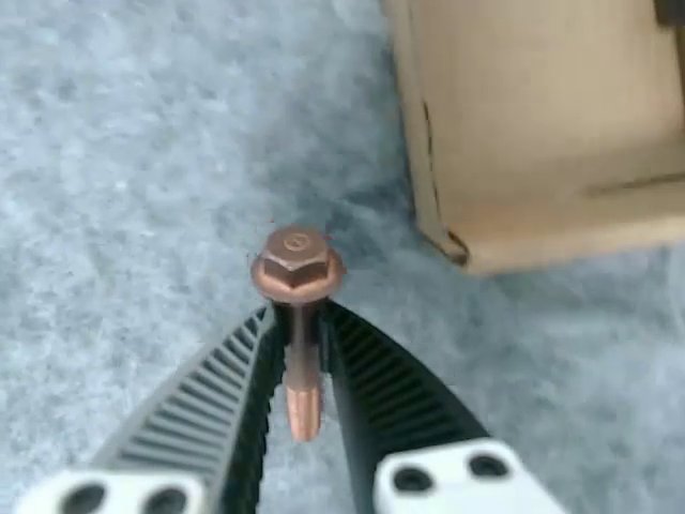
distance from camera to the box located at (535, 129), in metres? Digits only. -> 0.134
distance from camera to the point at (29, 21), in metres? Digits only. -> 0.133
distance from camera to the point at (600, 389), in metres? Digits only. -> 0.146
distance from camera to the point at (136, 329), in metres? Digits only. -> 0.147
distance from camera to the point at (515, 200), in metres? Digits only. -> 0.138
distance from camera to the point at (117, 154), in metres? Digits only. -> 0.138
